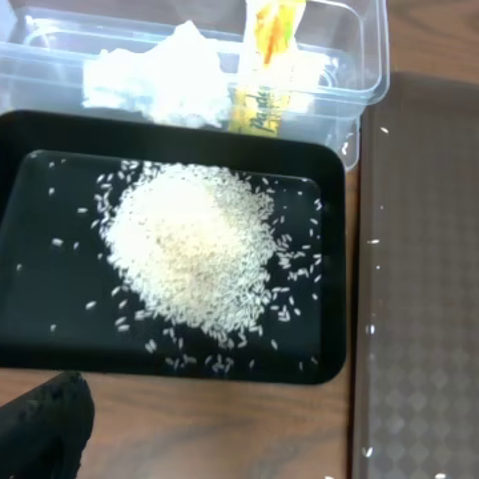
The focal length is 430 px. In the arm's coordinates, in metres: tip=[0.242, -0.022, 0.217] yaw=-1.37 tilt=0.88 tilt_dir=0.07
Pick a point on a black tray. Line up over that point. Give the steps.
Black tray: pixel (3, 317)
Where the gripper would land: (231, 416)
Error right in the picture ≈ -0.165 m
Error up in the picture ≈ 0.062 m
Picture right, in the arm's axes = (cos(yaw), sin(yaw)) = (cos(-1.37), sin(-1.37)) = (0.199, -0.980)
Picture up, in the arm's axes = (-sin(yaw), cos(yaw)) = (0.980, 0.199)
Move = error right × picture right + error up × picture up = -0.165 × (0.199, -0.980) + 0.062 × (0.980, 0.199) = (0.028, 0.174) m
Target = tip + move = (0.242, -0.022) + (0.028, 0.174) = (0.270, 0.152) m
Distance to move = √(0.028² + 0.174²) = 0.176 m
Lined up before the move (within 0.02 m)? 0.176 ≥ 0.02, so no
